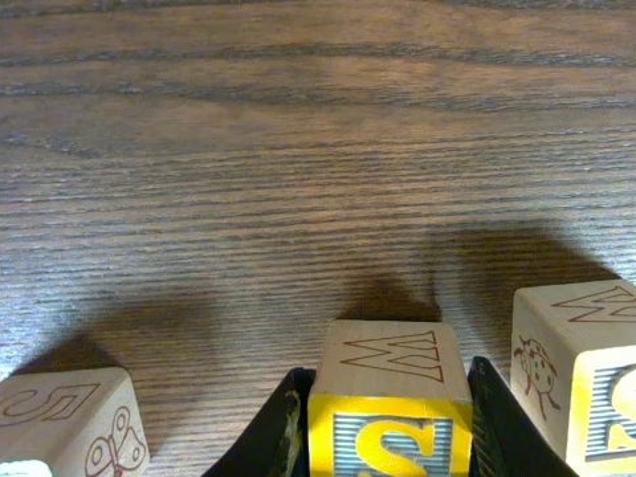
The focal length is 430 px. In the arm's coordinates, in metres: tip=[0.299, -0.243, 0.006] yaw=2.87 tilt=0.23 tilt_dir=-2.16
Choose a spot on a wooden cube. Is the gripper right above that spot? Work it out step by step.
Wooden cube: at (388, 399)
Where the gripper would land: (375, 391)
Gap right in the image ~ 0.002 m
Gap up in the image ~ 0.009 m
Image right, in the arm's axes = (cos(yaw), sin(yaw)) = (cos(2.87), sin(2.87)) = (-0.963, 0.268)
Image up, in the arm's axes = (-sin(yaw), cos(yaw)) = (-0.268, -0.963)
Move = gap right * image right + gap up * image up = 0.002 * (-0.963, 0.268) + 0.009 * (-0.268, -0.963) = (-0.004, -0.008) m
Target = tip + move = (0.299, -0.243) + (-0.004, -0.008) = (0.295, -0.251) m
Length of the move = sqrt((-0.004)**2 + (-0.008)**2) = 0.009 m
Lined up (within 0.02 m)? 0.009 < 0.02, so yes
